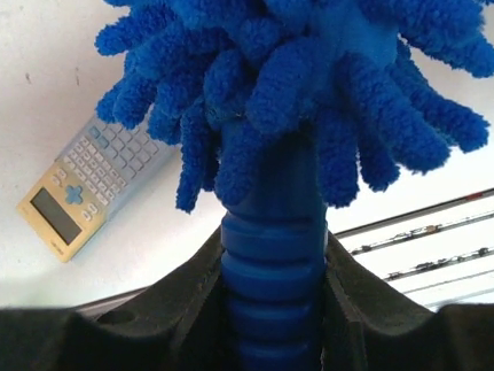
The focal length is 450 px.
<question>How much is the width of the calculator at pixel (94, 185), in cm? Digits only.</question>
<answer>7.9</answer>
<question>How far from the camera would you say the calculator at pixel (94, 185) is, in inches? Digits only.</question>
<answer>16.8</answer>
